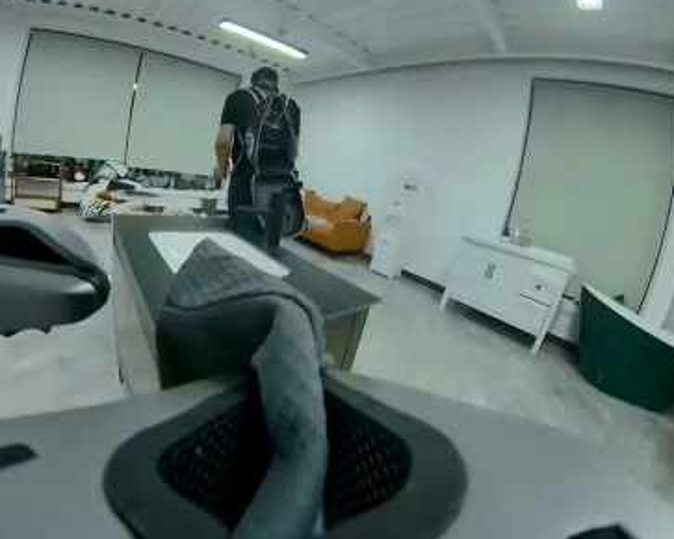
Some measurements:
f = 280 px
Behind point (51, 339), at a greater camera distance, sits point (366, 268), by 2.60 m.
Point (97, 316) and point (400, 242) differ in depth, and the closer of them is point (97, 316).
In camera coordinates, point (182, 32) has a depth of 3.15 m.
